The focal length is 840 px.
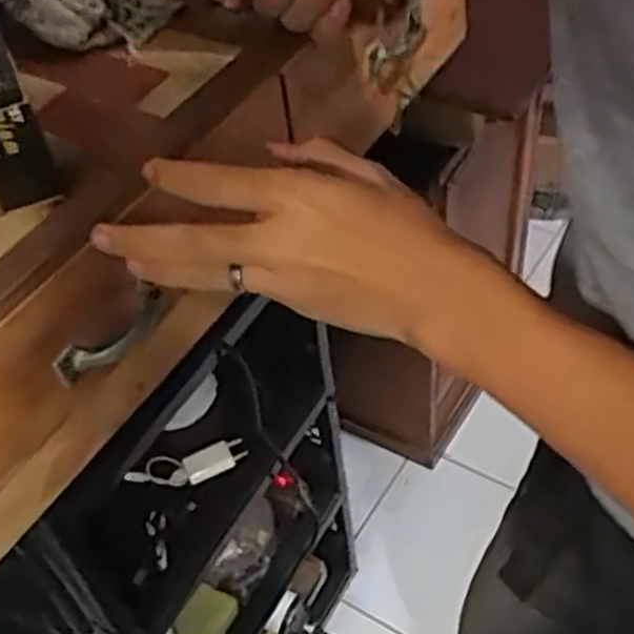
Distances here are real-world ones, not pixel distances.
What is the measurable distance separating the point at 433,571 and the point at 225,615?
45.0cm

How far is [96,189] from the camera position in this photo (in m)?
0.42

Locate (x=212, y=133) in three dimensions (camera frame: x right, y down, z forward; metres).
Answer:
(-0.055, -0.097, 0.453)

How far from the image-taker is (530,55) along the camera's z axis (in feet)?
2.43

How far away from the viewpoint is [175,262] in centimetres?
40.1

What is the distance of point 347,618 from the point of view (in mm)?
1165

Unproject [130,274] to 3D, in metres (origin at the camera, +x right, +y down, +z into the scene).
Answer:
(-0.094, -0.021, 0.431)

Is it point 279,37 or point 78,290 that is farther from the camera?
point 279,37

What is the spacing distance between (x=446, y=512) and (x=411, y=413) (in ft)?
0.74

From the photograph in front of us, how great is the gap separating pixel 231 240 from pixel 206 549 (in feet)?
1.56

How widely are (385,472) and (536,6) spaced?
0.82 metres

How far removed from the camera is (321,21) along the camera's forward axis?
18.82 inches

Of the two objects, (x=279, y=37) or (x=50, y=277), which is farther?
(x=279, y=37)

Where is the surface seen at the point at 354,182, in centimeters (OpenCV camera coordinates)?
(1.7, -6.1, 38.8)

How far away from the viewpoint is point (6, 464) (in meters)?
0.40

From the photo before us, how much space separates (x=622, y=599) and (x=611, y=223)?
0.780 feet

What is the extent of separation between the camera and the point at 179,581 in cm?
75.0

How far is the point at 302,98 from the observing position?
51.0 centimetres

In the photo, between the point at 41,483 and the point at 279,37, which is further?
the point at 279,37

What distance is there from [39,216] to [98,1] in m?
0.15

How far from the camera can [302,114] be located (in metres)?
0.51
